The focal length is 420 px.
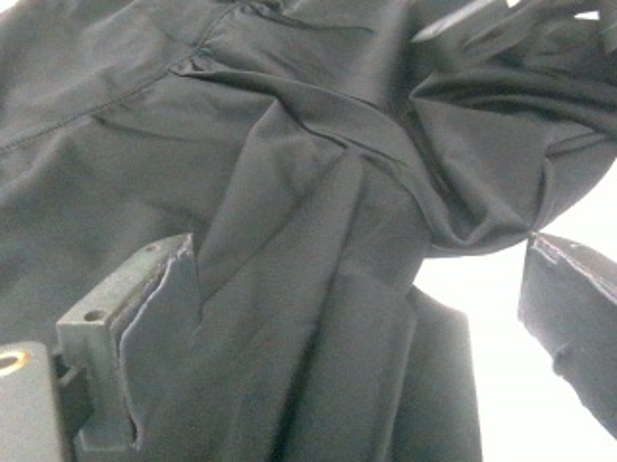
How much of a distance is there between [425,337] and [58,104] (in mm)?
202

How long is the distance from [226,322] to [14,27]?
0.214m

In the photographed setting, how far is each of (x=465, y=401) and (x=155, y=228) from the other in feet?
0.436

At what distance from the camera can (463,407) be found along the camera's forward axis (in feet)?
0.441

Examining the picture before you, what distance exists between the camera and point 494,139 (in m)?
0.191

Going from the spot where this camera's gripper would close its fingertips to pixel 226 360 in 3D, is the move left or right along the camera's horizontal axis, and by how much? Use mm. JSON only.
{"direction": "left", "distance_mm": 37}

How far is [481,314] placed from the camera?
0.155m

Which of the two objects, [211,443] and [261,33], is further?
[261,33]

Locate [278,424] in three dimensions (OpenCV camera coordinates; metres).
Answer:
(-0.008, 0.054, 0.116)

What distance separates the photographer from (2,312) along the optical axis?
148 millimetres

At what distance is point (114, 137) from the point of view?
20.0 centimetres

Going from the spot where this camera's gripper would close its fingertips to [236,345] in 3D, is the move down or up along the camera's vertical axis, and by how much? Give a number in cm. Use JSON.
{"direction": "down", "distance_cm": 2.8}

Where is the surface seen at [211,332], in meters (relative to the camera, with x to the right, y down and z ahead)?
(-0.030, 0.032, 0.131)

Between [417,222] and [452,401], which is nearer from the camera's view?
[452,401]

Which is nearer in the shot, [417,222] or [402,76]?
[417,222]

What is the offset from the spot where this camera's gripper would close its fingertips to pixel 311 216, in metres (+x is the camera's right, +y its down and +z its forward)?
(-0.011, -0.013, 0.058)

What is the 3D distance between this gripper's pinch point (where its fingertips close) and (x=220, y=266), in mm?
58

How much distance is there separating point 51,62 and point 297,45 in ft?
0.446

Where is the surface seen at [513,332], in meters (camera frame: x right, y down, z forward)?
(0.076, 0.037, 0.152)

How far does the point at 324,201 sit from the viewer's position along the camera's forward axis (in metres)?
0.173

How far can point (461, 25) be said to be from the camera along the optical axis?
0.179 meters

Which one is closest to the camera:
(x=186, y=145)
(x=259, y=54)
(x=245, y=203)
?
(x=245, y=203)

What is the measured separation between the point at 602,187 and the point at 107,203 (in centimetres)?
22.6

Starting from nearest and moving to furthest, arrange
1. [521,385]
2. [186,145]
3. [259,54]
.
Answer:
[521,385]
[186,145]
[259,54]

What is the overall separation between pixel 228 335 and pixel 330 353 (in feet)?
0.108

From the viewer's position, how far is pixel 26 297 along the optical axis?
15.2cm

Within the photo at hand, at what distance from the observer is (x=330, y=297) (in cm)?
15.2
